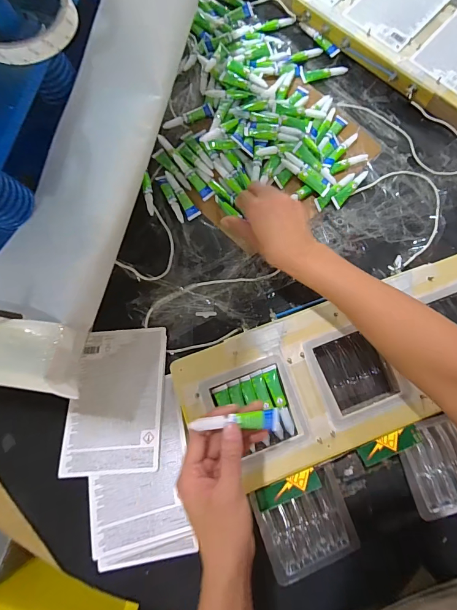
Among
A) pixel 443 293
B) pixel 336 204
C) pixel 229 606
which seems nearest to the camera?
pixel 229 606

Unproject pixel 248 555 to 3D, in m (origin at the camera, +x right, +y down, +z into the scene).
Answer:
(0.018, 0.207, 0.309)

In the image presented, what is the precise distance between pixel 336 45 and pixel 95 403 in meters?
0.65

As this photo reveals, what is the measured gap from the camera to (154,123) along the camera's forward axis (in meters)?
0.38

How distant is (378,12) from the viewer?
0.51m

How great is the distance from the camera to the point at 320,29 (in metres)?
0.53

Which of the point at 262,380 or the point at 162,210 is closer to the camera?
the point at 262,380

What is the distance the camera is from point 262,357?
0.43 m

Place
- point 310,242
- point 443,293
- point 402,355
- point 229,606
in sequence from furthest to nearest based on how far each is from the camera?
point 443,293 > point 310,242 > point 402,355 > point 229,606

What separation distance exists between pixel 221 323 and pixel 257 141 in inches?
10.80

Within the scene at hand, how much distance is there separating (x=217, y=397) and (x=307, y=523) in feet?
0.60

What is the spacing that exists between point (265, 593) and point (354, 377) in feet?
0.86

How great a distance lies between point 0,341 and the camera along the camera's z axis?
1.089 ft

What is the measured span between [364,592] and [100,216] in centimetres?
52.0

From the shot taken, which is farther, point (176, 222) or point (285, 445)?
point (176, 222)

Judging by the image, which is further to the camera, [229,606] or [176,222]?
[176,222]

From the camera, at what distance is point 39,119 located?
369mm

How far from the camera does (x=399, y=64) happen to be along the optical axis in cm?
48.9

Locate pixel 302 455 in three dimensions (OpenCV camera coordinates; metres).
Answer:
(0.088, 0.172, 0.411)

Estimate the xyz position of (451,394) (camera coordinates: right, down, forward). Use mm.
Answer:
(201, 80, 301)

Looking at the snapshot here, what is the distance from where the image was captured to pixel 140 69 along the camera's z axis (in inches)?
14.15

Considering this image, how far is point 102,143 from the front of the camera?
0.35 meters

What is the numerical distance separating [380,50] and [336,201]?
0.26 metres
